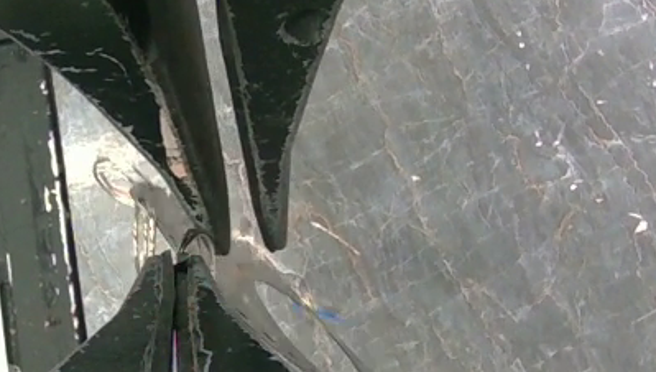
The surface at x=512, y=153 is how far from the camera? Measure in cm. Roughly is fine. 45 centimeters
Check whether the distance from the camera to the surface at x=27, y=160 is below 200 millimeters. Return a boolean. False
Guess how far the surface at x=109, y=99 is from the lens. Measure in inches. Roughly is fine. 5 inches
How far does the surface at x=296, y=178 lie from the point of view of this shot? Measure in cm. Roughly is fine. 44 centimeters
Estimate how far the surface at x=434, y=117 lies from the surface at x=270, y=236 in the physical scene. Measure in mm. 291 millimeters
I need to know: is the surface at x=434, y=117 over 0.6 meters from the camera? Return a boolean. False
